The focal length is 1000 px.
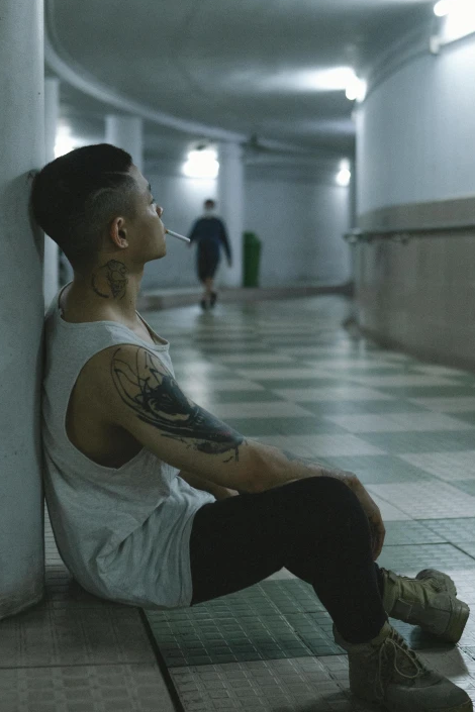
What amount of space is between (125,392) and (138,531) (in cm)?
42

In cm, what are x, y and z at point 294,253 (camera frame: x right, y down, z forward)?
(185, -330, 3230)

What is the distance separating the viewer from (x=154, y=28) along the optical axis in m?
13.5

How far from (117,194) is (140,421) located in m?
0.63

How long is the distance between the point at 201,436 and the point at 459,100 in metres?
8.51

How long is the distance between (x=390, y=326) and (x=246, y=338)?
1.88 metres

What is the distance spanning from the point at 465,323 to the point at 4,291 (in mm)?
7696

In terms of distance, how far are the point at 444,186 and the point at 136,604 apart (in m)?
8.60

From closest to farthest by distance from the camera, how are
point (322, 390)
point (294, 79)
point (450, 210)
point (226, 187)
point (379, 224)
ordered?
point (322, 390) → point (450, 210) → point (379, 224) → point (294, 79) → point (226, 187)

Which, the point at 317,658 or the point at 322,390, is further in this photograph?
the point at 322,390

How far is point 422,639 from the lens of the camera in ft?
9.67

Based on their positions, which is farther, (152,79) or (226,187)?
(226,187)

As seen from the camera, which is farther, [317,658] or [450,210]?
[450,210]

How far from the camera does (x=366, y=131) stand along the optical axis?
15.0 meters

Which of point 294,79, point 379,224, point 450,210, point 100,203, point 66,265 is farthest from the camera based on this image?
point 66,265

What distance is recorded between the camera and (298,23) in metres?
12.8

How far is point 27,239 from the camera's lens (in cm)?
289

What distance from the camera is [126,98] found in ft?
65.3

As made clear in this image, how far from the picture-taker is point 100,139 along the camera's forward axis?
2667cm

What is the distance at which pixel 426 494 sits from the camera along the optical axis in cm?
467

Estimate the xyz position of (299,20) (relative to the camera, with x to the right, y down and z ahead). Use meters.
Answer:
(0.79, -4.26, 12.64)

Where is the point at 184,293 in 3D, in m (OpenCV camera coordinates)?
(-1.20, -1.41, 22.54)

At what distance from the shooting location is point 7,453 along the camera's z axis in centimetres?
284
